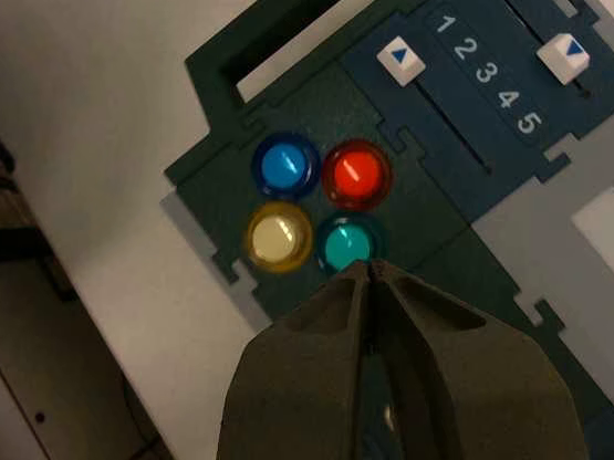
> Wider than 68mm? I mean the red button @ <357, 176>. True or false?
false
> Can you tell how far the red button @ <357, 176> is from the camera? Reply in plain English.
The red button @ <357, 176> sits 213mm from the camera.
